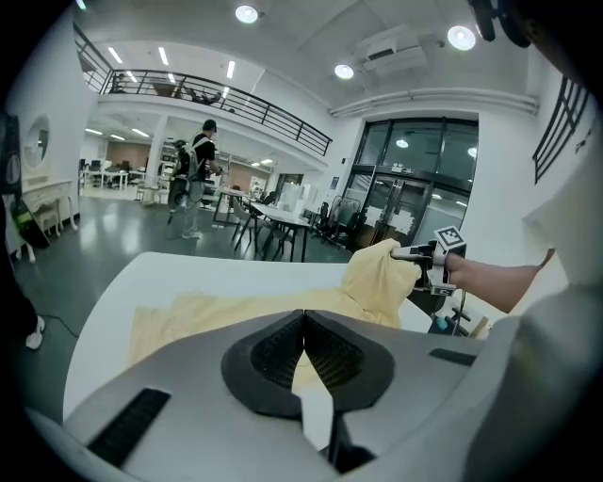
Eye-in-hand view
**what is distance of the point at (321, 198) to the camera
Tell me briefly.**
17.2 feet from the camera.

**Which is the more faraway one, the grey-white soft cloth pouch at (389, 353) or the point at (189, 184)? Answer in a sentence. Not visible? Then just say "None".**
None

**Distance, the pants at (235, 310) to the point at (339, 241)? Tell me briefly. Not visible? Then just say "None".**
Best guess: 14.7 feet.

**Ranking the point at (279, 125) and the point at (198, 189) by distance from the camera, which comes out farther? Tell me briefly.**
Looks like the point at (279, 125).

